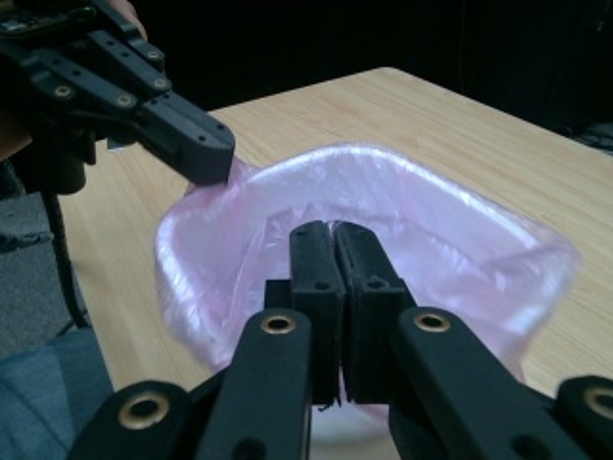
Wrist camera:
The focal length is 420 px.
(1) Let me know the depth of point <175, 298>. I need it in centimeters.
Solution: roughly 14.1 cm
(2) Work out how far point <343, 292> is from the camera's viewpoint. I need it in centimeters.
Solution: roughly 8.1 cm
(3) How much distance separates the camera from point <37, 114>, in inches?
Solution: roughly 6.6 in
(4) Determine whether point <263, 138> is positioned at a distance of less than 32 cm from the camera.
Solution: no
